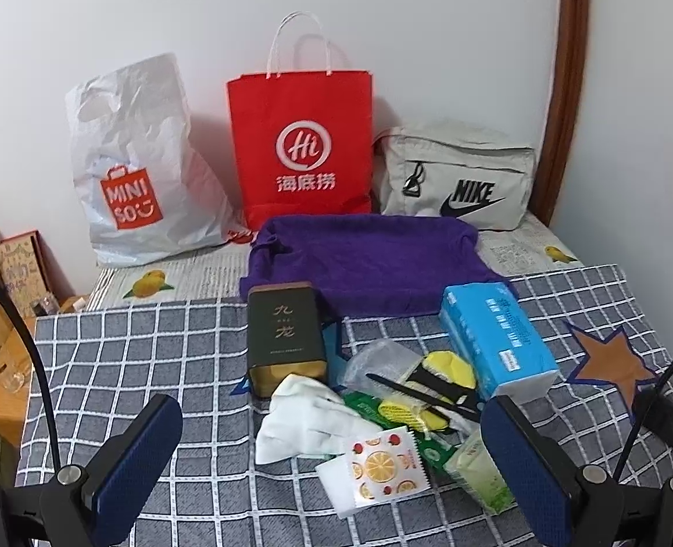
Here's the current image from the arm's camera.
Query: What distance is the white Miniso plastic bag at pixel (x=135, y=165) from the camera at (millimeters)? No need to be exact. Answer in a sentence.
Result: It's roughly 427 mm from the lens.
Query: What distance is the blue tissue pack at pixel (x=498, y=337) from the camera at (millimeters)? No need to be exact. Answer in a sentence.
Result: The depth is 356 mm.
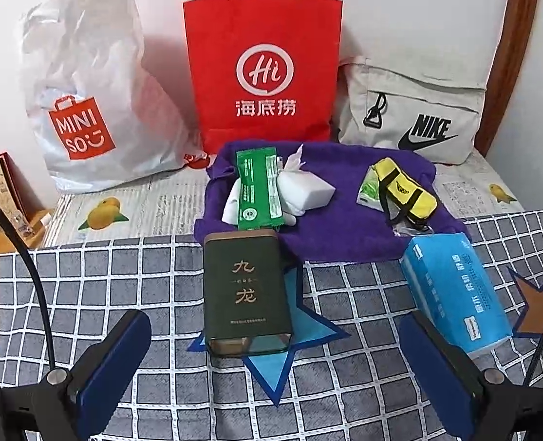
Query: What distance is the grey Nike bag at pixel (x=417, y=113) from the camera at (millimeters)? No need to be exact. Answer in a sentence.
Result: It's roughly 461 mm from the lens.
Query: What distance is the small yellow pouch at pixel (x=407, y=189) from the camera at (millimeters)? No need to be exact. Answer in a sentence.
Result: The depth is 409 mm.
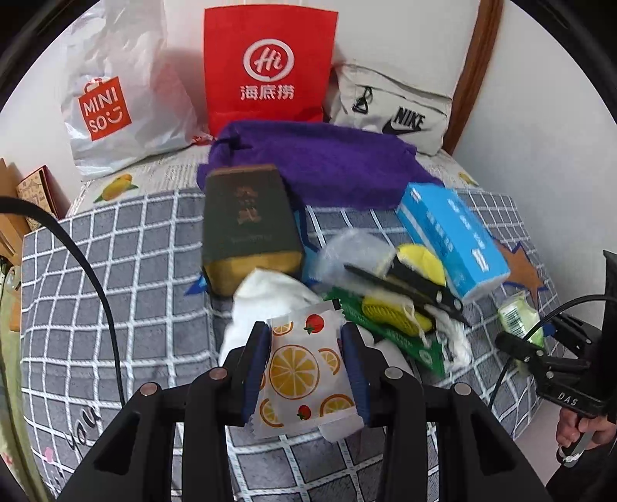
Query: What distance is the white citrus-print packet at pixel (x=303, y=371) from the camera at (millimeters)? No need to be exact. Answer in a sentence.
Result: It's roughly 102 mm from the lens.
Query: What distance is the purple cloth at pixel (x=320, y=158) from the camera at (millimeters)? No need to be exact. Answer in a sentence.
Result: The depth is 359 mm.
